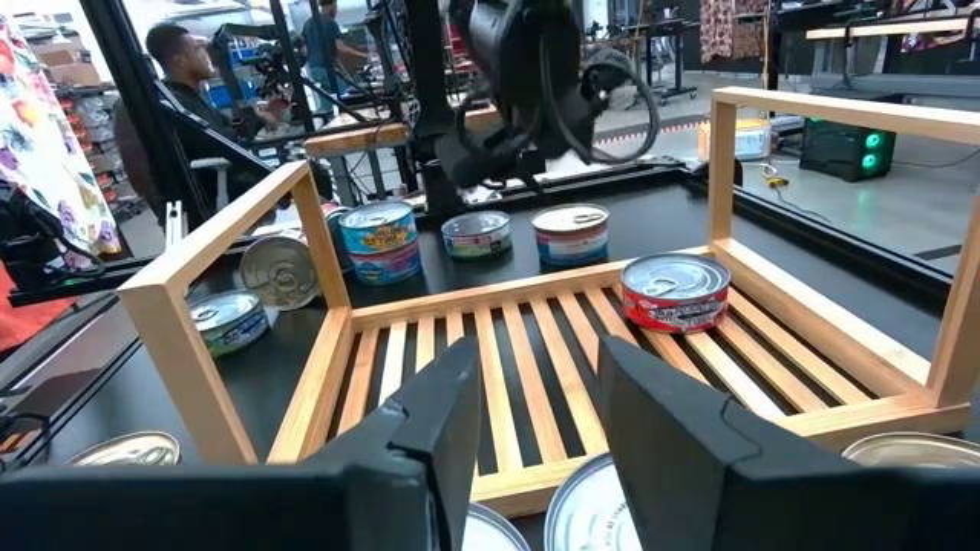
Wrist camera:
Q1. Which horizontal direction in the frame leads the silver lid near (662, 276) to the round silver-lidded tin near (147, 449)?
A. left B. right
A1. A.

Q2. To reach the round silver-lidded tin near (147, 449) in this image, which way should the silver lid go vertically?
A. up B. down
A2. B.

Q3. If the gripper moves 3.2 inches forward, will its fingertips overshoot the round silver-lidded tin near (147, 449)?
A. No B. Yes
A3. A.

